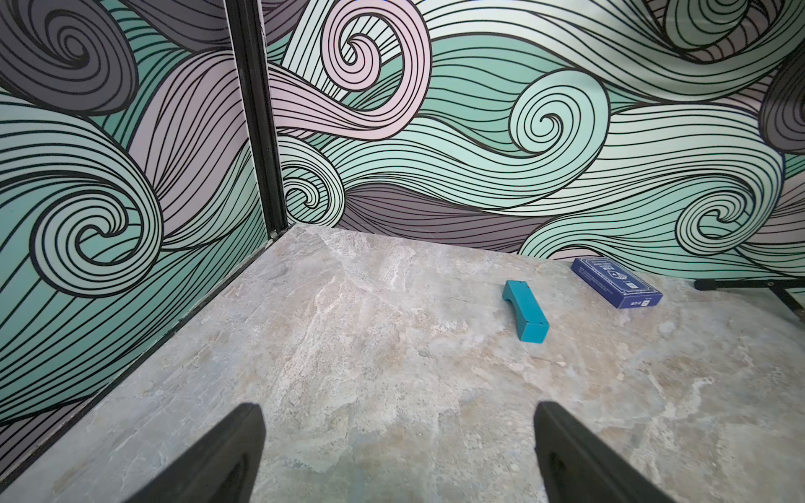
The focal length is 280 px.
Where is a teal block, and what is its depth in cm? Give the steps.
Pixel: (525, 312)
Opposite edges: (513, 280), (538, 342)
Size in the image = sqrt((538 - 513)^2 + (342 - 280)^2) = 67 px
Actual size ≈ 7.5 cm
Depth = focal length * actual size / size in the image = 280 * 7.5 / 67 = 31.3 cm
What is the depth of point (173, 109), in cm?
31.4
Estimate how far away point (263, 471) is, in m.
0.193
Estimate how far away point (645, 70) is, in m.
0.369
